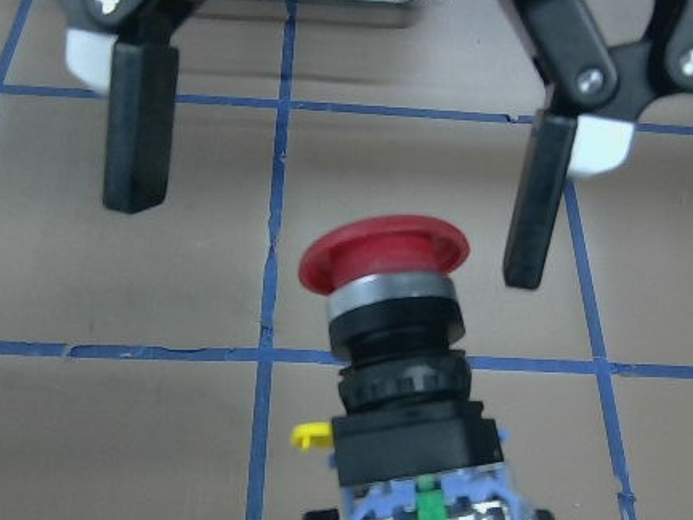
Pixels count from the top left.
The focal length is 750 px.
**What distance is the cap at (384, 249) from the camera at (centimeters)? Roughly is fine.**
17 cm.

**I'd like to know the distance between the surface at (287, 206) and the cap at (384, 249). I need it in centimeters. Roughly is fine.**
37 cm.

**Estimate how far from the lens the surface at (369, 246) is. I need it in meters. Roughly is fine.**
0.17 m.

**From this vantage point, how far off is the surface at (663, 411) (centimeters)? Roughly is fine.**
47 cm.

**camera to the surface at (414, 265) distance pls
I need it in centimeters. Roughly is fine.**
16 cm.

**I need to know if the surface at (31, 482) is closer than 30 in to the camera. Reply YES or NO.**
YES.

